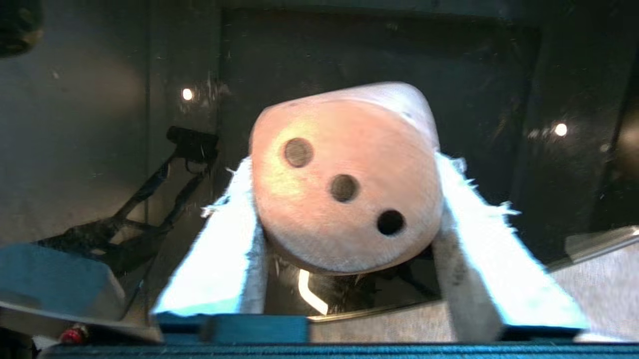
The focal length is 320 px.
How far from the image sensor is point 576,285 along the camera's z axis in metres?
0.538

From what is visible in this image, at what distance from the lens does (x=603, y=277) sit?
52.9 centimetres

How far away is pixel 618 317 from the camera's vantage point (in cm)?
53.4
